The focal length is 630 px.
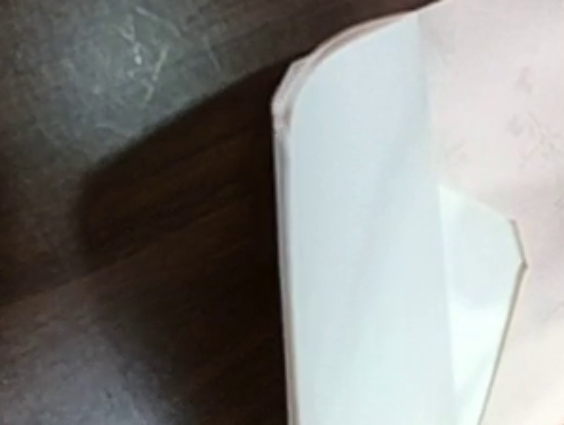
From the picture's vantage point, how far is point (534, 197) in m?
0.198

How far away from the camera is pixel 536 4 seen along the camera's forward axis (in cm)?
19.1

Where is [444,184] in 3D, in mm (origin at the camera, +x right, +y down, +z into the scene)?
(47, -8, 181)

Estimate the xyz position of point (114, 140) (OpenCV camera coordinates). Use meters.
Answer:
(-0.040, -0.017, 0.146)

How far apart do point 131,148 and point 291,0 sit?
0.056 m

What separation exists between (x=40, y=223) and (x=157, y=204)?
29 mm

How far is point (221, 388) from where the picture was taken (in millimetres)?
163

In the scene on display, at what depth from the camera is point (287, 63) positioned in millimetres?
160

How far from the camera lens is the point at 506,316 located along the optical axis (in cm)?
19.8

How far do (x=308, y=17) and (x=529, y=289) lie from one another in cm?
11.5

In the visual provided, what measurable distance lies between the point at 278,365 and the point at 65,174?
75 millimetres

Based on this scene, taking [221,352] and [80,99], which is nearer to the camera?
[80,99]

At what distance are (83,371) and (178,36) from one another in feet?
0.279

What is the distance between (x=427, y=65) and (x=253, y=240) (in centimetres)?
7.1

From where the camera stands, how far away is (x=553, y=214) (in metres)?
0.202

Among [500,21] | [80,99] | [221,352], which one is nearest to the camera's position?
[80,99]

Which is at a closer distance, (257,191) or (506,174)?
(257,191)

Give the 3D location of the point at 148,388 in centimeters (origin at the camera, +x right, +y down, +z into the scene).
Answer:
(-3.4, 4.5, 15.5)

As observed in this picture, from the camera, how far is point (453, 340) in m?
0.189

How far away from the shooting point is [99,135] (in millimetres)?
144

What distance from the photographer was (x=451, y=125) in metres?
0.181

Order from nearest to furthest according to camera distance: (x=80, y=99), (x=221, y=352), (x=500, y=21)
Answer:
(x=80, y=99), (x=221, y=352), (x=500, y=21)

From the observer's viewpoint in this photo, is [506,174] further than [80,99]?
Yes
